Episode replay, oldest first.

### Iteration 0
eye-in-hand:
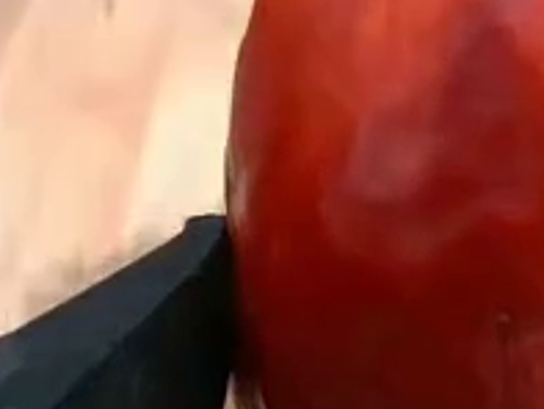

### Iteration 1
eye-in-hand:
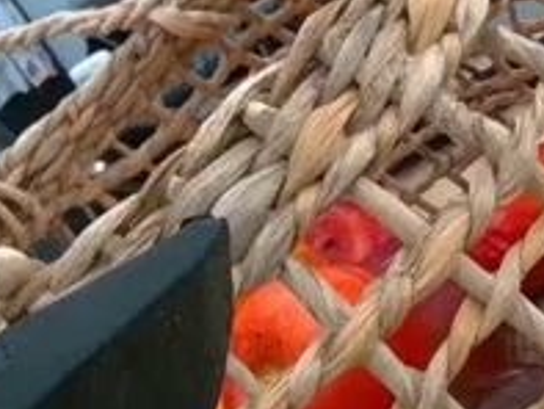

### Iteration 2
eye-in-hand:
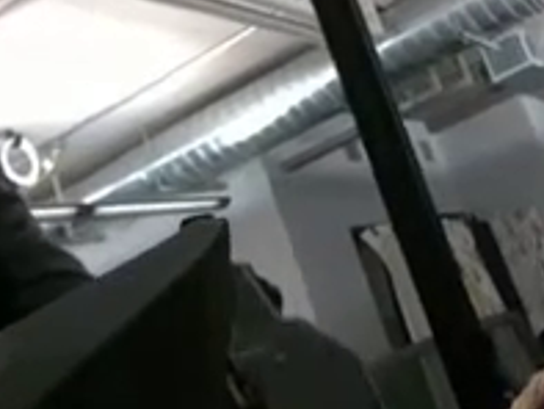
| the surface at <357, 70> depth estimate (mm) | 824 |
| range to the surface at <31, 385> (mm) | 70 |
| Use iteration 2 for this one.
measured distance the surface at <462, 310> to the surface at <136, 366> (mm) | 725 |
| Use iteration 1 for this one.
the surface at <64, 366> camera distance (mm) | 72 |
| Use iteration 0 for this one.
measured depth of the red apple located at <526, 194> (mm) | 73 |
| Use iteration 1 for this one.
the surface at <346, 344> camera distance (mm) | 164 |
